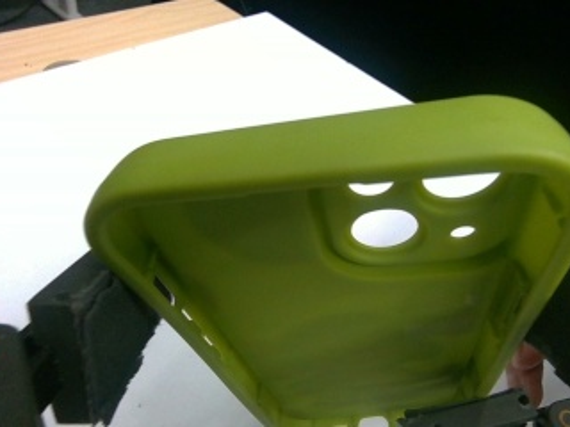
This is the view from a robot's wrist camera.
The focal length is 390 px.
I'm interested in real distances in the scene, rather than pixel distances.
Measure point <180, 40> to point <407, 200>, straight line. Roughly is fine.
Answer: 38 cm
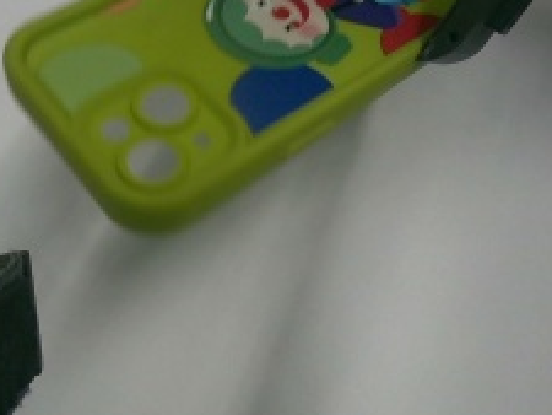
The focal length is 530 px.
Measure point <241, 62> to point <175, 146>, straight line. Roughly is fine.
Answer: 3 cm
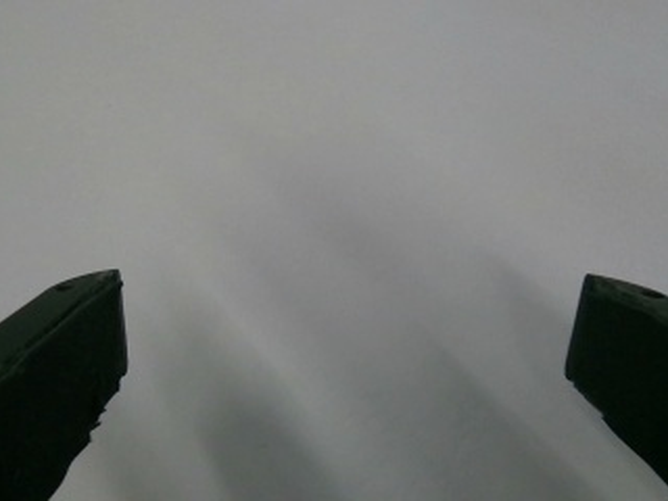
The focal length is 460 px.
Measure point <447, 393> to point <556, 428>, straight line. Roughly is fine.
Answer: 3 cm
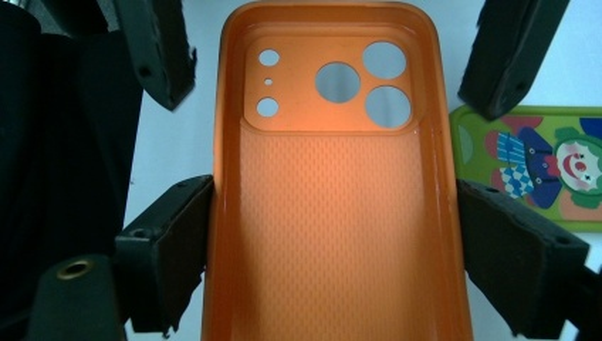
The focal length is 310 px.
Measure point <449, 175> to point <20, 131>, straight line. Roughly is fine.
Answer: 28 cm
